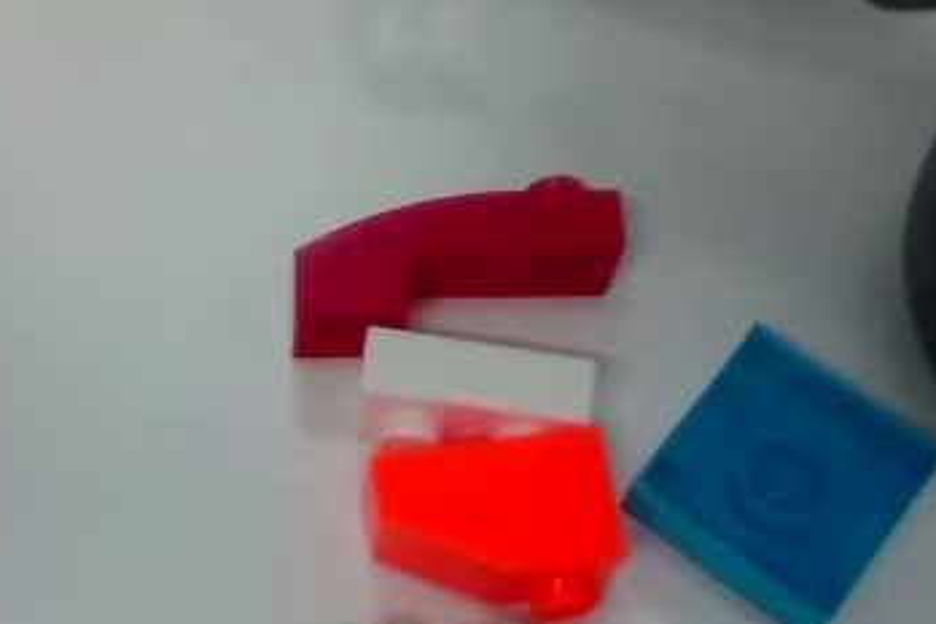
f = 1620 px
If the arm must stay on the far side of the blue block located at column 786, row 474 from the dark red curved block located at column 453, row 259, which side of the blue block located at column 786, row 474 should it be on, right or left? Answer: Right.
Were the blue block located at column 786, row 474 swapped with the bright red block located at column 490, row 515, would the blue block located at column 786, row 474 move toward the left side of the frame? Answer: Yes.
